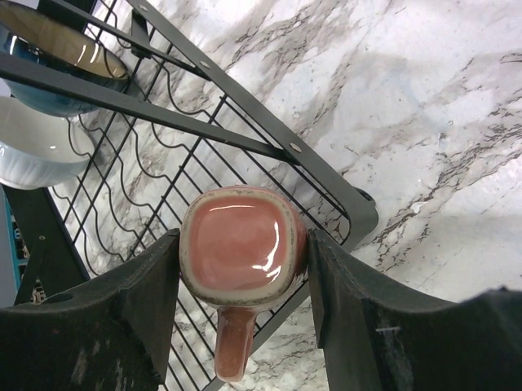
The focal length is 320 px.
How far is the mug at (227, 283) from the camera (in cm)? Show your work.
Physical size ≈ 4.5 cm
Edge pixels: (185, 283), (300, 283)
Size in the image = 300 - 185 = 115 px
Depth = focal length × physical size / size in the image = 320 × 4.5 / 115 = 12.5 cm
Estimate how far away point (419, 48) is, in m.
0.199
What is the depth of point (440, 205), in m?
0.190
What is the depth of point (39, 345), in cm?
5.3
